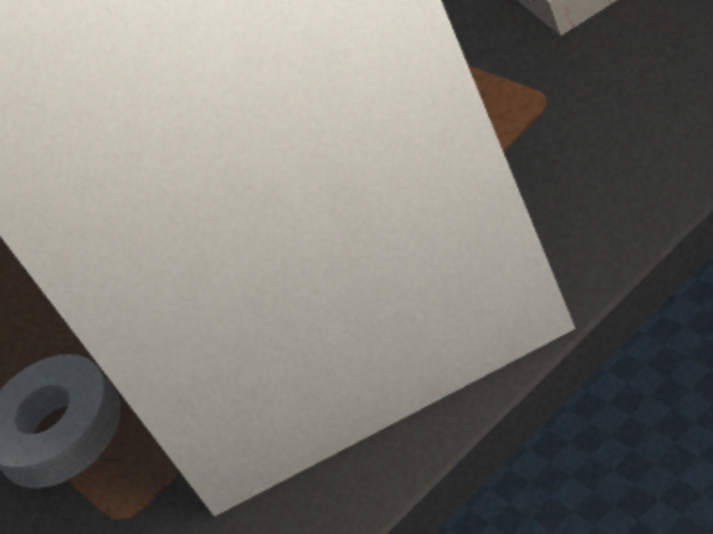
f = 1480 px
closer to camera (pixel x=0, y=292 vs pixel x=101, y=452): Pixel x=101, y=452.
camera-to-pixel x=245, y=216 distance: 0.592 meters.
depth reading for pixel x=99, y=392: 0.749 meters.
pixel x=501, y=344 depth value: 0.682 meters.
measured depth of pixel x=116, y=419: 0.755 meters.
